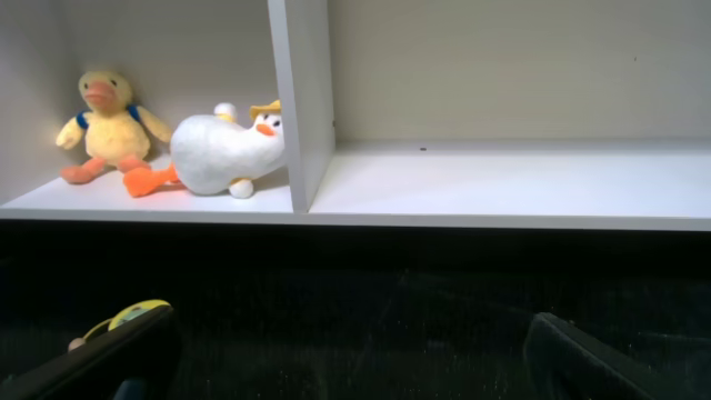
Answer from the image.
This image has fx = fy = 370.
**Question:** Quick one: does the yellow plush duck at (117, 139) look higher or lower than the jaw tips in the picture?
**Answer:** higher

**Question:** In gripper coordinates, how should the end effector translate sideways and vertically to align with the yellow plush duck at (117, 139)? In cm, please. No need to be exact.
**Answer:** 27 left, then 5 down

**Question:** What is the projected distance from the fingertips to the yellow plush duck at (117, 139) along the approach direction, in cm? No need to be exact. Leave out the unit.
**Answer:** 30

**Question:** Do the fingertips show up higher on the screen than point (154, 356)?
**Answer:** yes

